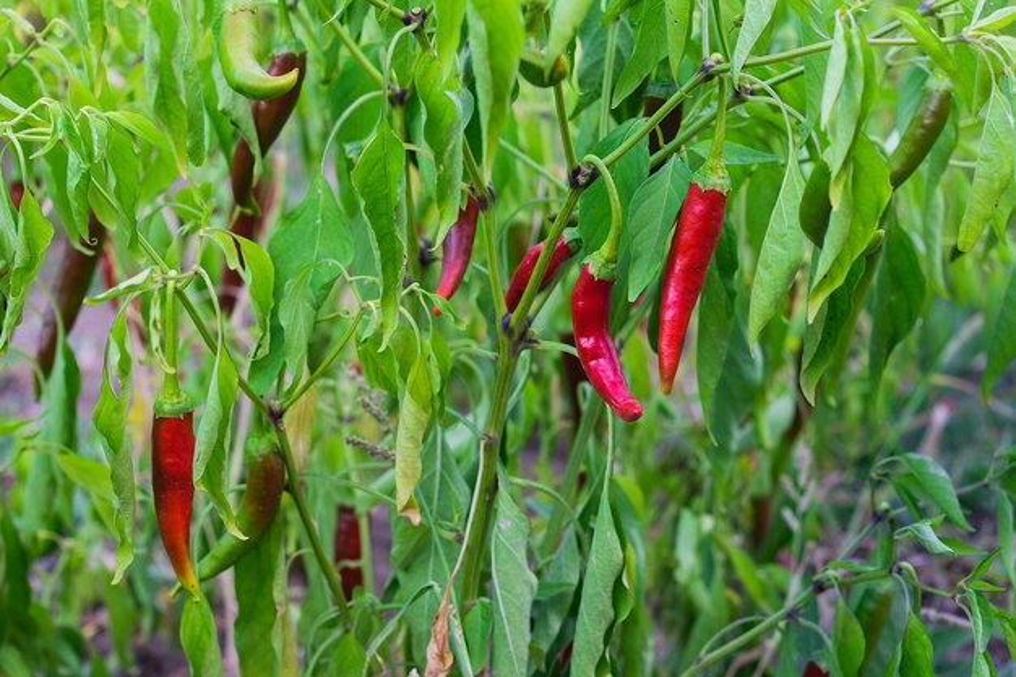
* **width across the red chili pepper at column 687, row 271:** 2 centimeters
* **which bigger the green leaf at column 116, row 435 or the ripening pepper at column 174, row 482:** the green leaf
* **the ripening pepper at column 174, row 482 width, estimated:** 2 centimeters
